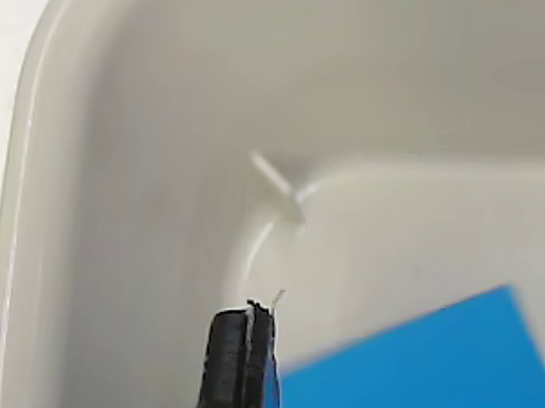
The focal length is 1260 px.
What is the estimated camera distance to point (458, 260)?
27.8 cm

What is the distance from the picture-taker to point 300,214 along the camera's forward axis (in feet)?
0.935

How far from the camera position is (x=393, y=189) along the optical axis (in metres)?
0.285

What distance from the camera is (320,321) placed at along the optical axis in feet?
0.911

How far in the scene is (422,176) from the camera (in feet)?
0.932

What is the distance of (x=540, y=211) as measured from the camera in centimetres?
27.9

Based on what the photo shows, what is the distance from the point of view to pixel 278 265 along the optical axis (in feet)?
0.927

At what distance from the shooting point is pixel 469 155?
282 millimetres

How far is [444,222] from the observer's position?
0.281 metres
